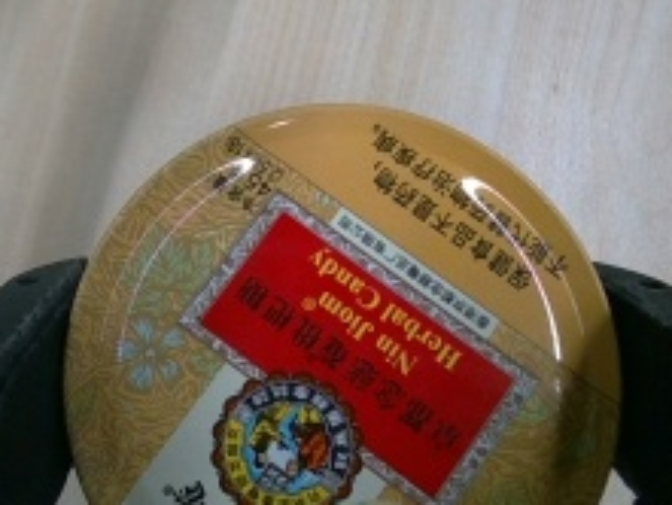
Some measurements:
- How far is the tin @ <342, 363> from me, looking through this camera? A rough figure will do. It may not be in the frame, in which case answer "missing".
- 8 centimetres
